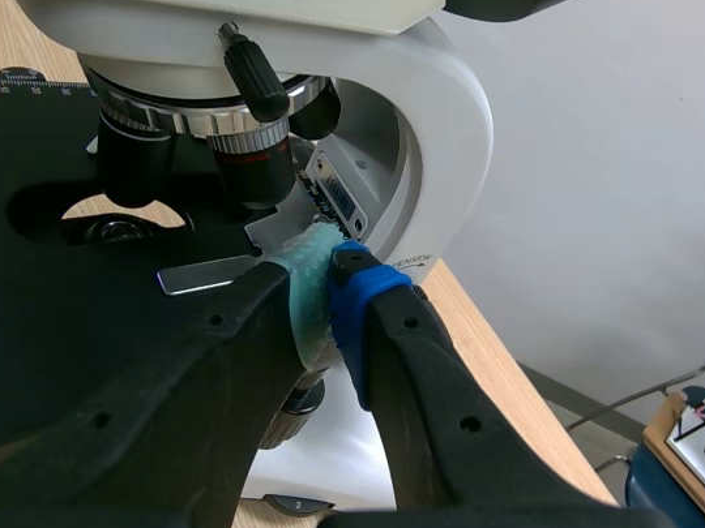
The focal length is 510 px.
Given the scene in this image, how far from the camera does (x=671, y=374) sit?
1.267 m

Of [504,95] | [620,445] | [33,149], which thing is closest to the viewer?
[33,149]

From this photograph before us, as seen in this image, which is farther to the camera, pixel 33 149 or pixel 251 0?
pixel 33 149

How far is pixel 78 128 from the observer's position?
189 mm

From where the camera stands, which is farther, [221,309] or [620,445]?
[620,445]

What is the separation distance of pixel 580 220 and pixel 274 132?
1.089m

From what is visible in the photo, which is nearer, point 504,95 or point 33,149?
point 33,149

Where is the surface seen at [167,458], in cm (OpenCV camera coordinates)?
(-2.5, 2.6, 7.1)

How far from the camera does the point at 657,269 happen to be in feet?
3.631

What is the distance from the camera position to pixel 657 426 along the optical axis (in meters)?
0.929

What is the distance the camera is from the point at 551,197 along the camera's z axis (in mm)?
1075

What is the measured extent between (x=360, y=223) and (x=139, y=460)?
0.550ft

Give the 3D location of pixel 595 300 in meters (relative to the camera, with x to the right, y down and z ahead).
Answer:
(0.593, 0.089, 1.213)

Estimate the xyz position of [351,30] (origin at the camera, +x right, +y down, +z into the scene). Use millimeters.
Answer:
(0, -53, 114)

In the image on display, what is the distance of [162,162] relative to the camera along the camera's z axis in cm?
16.0

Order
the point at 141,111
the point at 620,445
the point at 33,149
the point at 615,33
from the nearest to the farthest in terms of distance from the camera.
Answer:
the point at 141,111 → the point at 33,149 → the point at 615,33 → the point at 620,445

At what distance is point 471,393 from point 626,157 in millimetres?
1063

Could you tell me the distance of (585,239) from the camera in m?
1.118

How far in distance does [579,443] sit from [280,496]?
1383mm

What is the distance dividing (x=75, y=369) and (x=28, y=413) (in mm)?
15

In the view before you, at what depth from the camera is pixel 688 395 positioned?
1018 millimetres

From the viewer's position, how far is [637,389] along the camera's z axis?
1327 mm

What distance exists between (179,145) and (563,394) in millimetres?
1477
